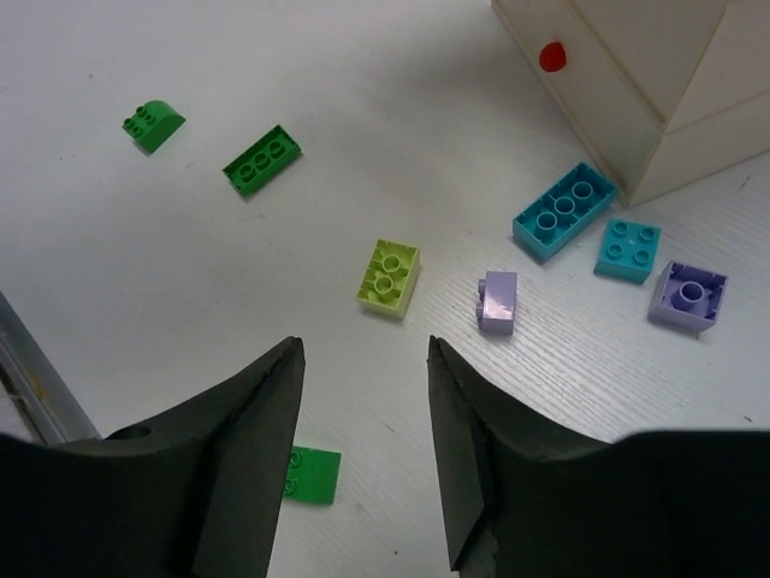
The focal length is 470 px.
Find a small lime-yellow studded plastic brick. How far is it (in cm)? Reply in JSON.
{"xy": [386, 289], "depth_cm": 33.3}
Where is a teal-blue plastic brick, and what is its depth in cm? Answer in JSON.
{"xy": [570, 205], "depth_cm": 31.4}
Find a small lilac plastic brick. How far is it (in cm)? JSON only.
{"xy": [496, 307], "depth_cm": 29.0}
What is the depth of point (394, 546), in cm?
28.8
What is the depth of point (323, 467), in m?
0.302
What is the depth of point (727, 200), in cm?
31.0
